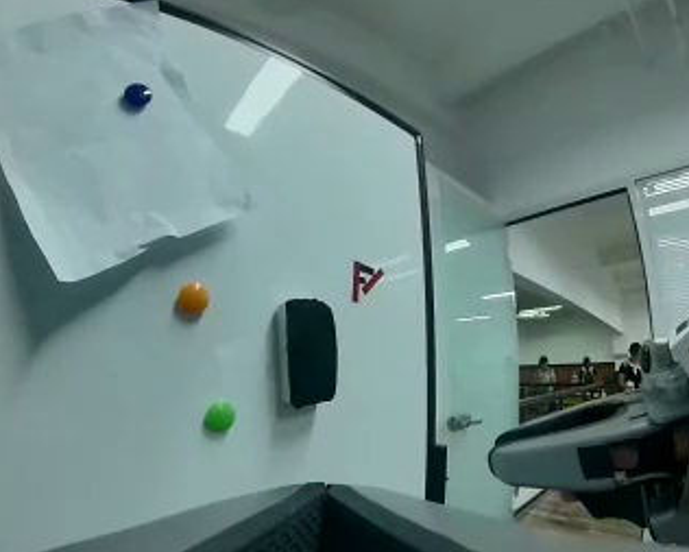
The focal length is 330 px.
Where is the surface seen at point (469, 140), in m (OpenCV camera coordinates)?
(1.044, -1.148, 2.647)

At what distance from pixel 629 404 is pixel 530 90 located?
281.9 centimetres

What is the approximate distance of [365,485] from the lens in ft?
1.255

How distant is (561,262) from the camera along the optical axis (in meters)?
2.835

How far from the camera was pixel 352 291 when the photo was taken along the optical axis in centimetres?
43.8

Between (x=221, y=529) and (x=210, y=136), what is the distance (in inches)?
15.16

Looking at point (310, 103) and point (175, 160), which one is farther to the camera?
point (310, 103)

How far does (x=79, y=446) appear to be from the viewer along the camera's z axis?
20.6 centimetres

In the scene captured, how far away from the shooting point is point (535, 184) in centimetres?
223.1

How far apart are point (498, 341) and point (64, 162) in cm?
230.9

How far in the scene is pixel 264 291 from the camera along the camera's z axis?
356mm

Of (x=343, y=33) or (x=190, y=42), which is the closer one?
(x=190, y=42)

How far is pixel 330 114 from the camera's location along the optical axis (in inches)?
19.18

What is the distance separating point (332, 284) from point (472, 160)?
2.631 meters

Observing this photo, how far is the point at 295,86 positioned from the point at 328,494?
50.7cm

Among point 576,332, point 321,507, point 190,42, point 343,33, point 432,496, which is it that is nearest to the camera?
point 321,507

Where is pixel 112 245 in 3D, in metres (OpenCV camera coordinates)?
(-0.199, -0.032, 0.249)

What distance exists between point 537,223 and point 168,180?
275.3 cm

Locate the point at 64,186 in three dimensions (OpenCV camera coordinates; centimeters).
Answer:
(-24.8, -8.9, 24.0)

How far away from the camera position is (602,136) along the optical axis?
184.5 centimetres

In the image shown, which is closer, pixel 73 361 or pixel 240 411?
pixel 73 361

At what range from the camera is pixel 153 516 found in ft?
0.740

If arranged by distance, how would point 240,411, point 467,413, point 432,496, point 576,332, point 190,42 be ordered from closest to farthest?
point 240,411 → point 190,42 → point 432,496 → point 467,413 → point 576,332
